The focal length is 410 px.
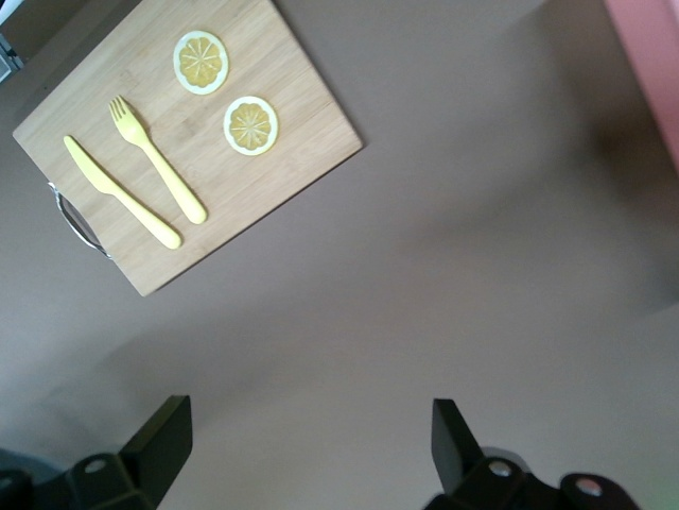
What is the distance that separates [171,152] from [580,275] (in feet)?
1.53

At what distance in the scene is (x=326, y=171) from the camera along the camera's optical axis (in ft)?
1.44

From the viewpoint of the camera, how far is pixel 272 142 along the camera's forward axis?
43.3 centimetres

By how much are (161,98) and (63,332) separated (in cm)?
36.3

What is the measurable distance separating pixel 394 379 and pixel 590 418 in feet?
0.78

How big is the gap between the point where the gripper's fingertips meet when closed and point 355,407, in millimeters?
397

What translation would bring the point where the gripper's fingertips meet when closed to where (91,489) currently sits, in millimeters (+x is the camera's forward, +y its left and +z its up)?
(-68, 48, 5)

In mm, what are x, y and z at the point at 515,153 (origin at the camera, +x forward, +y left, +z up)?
(413, -175, 104)

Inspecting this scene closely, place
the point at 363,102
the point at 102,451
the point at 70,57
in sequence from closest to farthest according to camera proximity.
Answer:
1. the point at 363,102
2. the point at 70,57
3. the point at 102,451

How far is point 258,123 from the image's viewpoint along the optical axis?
0.43 m

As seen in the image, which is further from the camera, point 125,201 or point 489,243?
point 125,201

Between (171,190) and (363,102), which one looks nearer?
(363,102)

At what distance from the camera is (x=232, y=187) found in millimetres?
456

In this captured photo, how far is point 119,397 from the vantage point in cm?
59.0

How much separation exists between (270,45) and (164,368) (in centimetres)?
43.1

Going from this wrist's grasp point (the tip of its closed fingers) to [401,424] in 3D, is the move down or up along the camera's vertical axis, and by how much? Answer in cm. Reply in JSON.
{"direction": "down", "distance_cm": 15.8}

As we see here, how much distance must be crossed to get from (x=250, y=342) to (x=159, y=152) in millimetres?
253

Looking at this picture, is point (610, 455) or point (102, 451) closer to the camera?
point (610, 455)

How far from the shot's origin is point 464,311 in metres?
0.47

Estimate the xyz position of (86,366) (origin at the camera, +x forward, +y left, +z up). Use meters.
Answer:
(0.581, 0.365, -0.156)

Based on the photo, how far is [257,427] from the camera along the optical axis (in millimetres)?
570

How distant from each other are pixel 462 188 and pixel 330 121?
154 mm

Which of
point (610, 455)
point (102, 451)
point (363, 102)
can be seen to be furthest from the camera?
point (102, 451)

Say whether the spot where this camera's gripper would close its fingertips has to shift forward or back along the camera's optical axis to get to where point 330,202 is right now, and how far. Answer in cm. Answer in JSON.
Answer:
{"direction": "forward", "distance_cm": 29.4}

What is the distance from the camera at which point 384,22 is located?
39.5cm

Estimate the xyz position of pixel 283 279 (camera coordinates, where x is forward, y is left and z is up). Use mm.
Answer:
(495, 70, -28)

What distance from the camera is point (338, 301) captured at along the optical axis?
493 millimetres
